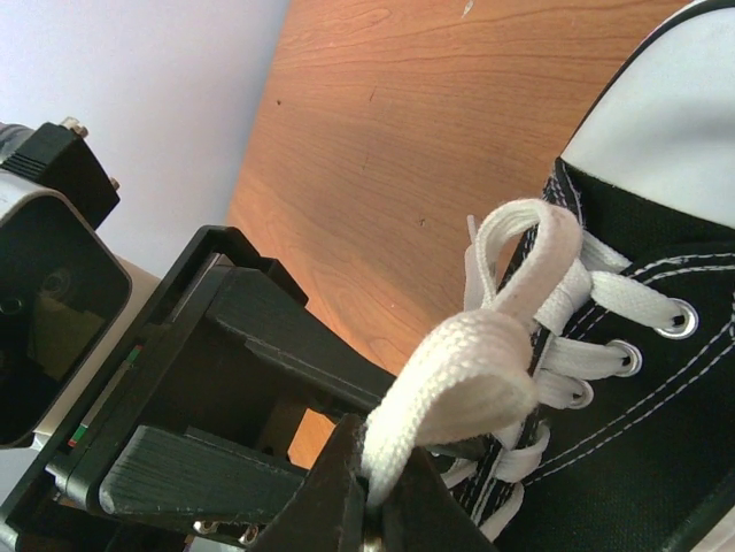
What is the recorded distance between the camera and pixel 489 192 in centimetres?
20.8

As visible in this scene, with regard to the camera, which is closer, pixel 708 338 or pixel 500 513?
pixel 708 338

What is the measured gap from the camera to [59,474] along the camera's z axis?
0.359 ft

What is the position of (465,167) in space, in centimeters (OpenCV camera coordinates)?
(4.9, -5.4, 22.5)

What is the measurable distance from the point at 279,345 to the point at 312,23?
0.46 m

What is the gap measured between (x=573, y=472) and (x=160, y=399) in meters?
0.11

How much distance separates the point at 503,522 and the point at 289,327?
3.22 inches

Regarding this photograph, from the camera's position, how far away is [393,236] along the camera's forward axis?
0.891ft

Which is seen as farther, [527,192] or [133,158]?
[133,158]

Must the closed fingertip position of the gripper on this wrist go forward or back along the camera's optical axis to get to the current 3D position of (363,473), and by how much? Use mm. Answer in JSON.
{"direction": "back", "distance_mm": 26}

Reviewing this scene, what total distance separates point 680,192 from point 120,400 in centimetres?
14.5

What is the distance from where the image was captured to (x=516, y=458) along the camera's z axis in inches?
4.63

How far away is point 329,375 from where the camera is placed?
0.12 m

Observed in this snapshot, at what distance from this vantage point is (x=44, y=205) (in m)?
0.09

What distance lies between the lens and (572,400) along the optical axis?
0.12 m

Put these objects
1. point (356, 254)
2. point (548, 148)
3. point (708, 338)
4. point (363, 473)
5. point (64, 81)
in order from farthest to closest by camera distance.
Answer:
1. point (64, 81)
2. point (356, 254)
3. point (548, 148)
4. point (708, 338)
5. point (363, 473)

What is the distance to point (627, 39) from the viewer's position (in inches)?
6.33

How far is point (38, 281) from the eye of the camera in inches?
3.68

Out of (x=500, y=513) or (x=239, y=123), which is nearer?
(x=500, y=513)

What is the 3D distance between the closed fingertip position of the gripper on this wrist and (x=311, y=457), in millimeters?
239

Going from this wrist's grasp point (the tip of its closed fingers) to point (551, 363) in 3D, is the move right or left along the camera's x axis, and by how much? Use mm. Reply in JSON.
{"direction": "right", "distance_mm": 46}

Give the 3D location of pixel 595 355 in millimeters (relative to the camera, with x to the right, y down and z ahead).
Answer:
(57, 20, 112)

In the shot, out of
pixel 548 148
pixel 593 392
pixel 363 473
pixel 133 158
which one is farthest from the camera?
pixel 133 158

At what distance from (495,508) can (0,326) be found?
0.424ft

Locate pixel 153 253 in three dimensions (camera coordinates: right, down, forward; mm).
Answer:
(-326, -33, 680)

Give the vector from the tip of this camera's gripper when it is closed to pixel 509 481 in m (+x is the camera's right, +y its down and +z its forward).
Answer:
(0.037, 0.022, 0.026)
